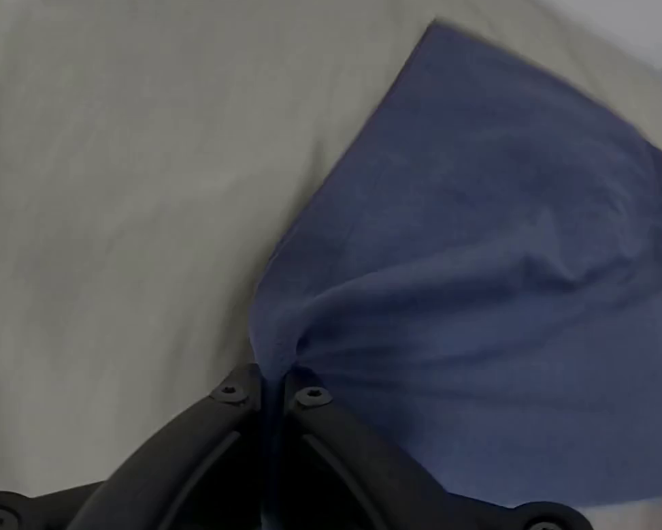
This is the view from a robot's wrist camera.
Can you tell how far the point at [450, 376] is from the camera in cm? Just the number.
16.8

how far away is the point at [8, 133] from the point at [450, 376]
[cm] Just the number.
26.7

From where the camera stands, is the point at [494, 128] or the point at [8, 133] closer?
point at [8, 133]

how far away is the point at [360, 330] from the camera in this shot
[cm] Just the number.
16.7

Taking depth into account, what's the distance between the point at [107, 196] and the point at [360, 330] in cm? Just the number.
13.4

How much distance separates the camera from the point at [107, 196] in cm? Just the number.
16.5

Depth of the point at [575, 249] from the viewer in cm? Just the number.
22.6

